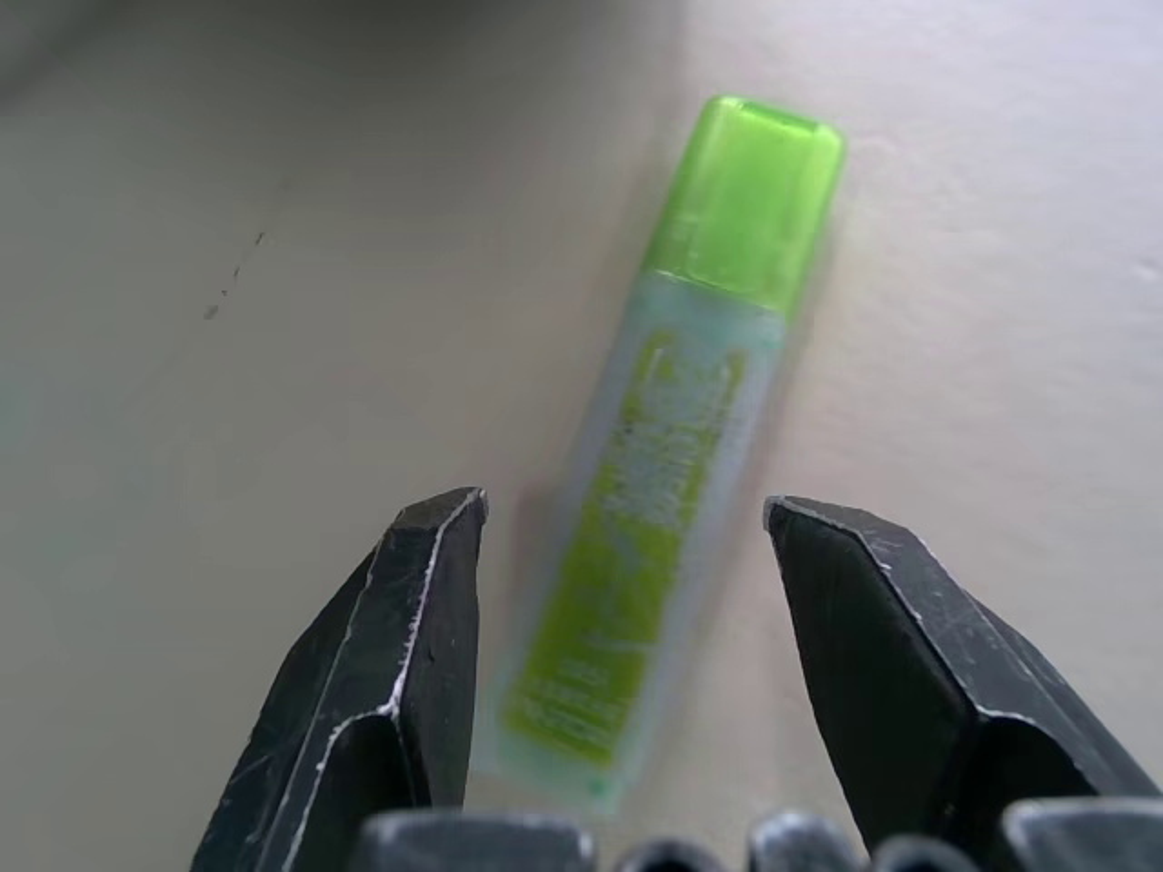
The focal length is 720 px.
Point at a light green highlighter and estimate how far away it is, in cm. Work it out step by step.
Location: (676, 409)
Edges: (552, 786), (782, 112)
Size in pixels = √((782 − 552)² + (786 − 112)²) = 712 px
True size ≈ 11.3 cm
Distance = focal length × true size ÷ size in pixels = 720 × 11.3 ÷ 712 = 11.4 cm
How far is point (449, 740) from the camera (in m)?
0.070
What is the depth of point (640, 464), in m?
0.110
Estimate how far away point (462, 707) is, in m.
0.075
